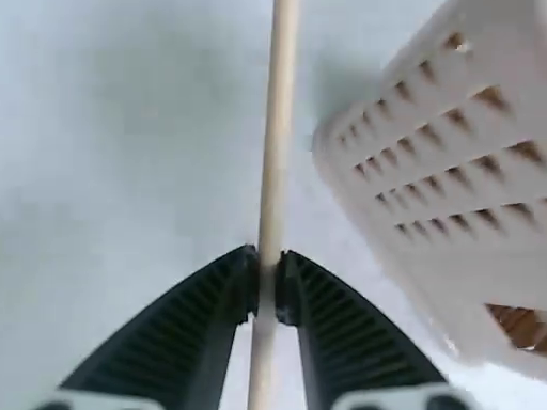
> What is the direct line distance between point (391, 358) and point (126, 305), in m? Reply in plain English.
The estimated distance from point (126, 305) to point (391, 358) is 0.157 m.
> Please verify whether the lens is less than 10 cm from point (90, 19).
No
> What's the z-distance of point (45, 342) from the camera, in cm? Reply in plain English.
From where the picture was taken, point (45, 342) is about 21.4 cm away.
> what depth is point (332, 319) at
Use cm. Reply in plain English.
From where the picture was taken, point (332, 319) is about 10.4 cm away.
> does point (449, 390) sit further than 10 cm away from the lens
No
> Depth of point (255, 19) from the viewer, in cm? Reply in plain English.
The range from the camera to point (255, 19) is 24.0 cm.
